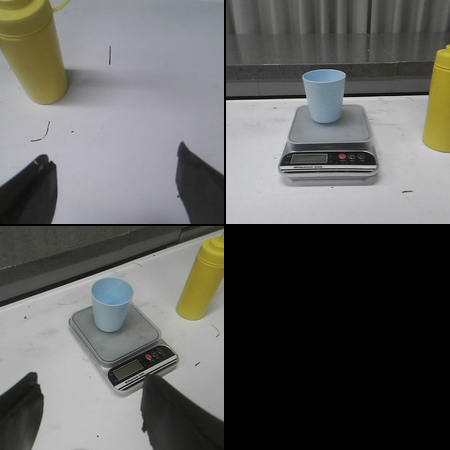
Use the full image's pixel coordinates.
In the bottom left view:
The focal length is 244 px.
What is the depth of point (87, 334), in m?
0.467
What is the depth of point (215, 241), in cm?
44.7
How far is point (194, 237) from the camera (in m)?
0.803
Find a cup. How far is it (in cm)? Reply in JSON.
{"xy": [111, 311], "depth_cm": 41.4}
